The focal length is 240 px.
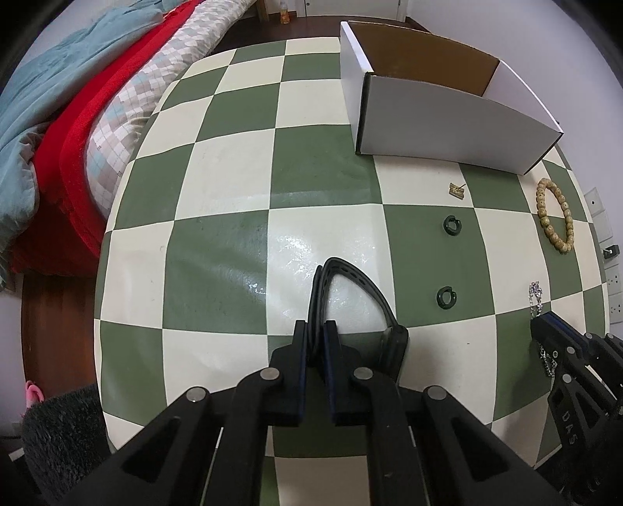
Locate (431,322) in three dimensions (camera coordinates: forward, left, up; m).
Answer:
(0.130, -0.071, -0.035)

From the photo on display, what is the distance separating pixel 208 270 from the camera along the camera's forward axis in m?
0.145

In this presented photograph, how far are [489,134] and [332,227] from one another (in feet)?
0.465

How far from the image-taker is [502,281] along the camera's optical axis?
0.133 metres

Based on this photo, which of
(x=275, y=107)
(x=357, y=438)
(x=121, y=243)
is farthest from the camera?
(x=275, y=107)

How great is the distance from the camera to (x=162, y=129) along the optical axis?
19.0 centimetres

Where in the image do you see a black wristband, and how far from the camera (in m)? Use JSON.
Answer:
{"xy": [350, 288], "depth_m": 0.138}

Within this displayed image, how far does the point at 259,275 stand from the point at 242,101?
0.180m

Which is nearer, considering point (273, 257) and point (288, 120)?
point (273, 257)

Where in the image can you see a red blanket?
(78, 129)

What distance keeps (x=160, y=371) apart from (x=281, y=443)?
94mm

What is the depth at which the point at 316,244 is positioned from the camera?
0.146 meters

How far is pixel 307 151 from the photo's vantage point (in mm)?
167

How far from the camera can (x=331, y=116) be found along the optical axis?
17.7cm

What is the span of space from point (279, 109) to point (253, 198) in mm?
100

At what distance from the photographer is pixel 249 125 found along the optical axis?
0.588ft

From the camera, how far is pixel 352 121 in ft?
0.517

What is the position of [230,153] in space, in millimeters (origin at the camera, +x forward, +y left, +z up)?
(171, 67, 89)

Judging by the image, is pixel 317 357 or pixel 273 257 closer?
pixel 317 357
